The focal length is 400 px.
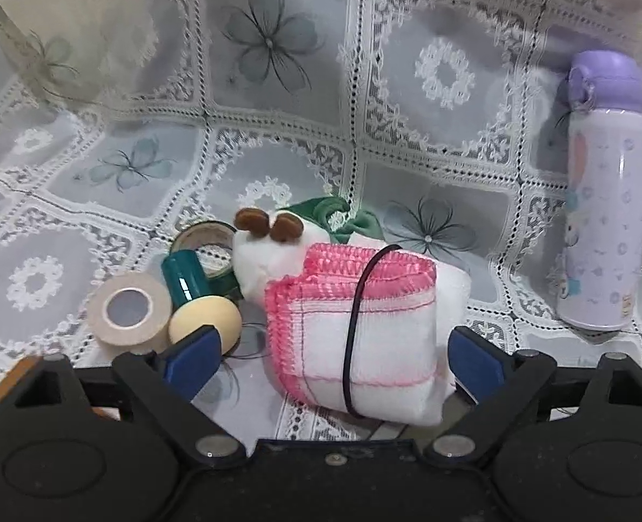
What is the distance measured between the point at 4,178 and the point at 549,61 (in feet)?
1.464

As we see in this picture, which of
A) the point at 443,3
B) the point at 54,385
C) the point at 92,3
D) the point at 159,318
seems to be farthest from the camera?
the point at 92,3

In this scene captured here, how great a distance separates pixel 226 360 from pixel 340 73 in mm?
184

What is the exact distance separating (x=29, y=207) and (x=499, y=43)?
366 mm

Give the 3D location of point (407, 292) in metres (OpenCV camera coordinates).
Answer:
(0.032, 0.012, 0.151)

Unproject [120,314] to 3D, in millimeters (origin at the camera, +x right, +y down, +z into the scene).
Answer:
(-105, 29, 193)

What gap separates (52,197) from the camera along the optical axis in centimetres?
26.7

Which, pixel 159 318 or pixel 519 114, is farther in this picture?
pixel 519 114

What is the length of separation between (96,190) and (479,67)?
0.300 metres

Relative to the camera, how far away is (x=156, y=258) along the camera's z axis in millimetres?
249

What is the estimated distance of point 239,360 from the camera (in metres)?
0.209

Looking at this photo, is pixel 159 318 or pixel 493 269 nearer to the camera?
pixel 159 318

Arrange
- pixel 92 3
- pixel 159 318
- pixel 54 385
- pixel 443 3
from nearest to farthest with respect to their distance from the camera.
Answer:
pixel 54 385 < pixel 159 318 < pixel 443 3 < pixel 92 3

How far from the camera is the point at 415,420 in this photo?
0.150 meters

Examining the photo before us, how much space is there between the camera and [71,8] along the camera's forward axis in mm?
243

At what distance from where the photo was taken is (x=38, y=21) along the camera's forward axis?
9.74 inches

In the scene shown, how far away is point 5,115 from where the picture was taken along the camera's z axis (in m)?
0.291

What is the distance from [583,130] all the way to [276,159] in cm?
22.4

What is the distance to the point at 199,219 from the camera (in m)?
0.277

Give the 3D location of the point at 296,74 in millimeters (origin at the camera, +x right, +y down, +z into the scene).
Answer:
(-17, -123, 249)

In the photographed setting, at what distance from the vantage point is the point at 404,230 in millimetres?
301

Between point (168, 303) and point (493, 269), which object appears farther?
point (493, 269)

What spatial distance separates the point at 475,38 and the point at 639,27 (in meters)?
0.135
